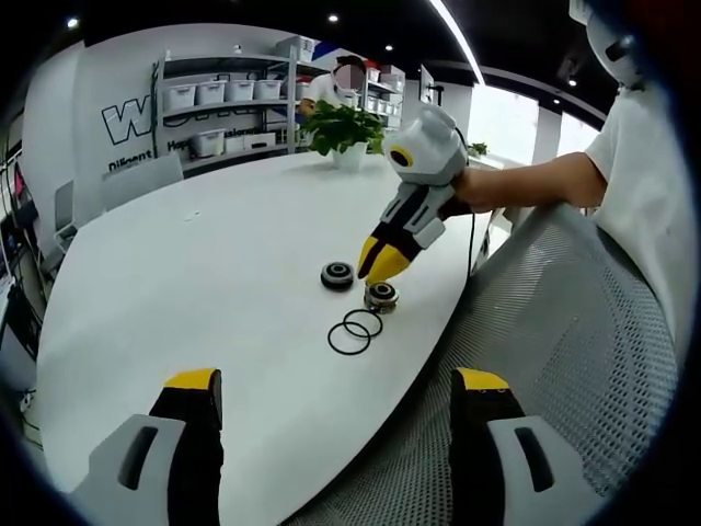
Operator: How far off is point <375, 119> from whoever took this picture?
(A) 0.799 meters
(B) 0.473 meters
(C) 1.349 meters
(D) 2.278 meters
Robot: (A) 0.799 meters
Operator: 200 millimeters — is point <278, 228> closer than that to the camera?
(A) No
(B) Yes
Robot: (A) No
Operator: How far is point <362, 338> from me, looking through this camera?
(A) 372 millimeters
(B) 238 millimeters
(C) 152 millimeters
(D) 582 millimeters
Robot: (B) 238 millimeters
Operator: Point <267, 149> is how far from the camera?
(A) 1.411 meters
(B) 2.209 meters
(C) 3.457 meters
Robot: (B) 2.209 meters
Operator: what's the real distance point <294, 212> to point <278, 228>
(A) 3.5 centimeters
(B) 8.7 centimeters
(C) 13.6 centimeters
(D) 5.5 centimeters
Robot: (B) 8.7 centimeters
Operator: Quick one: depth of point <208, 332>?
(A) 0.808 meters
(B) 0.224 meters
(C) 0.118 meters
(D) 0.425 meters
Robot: (B) 0.224 meters
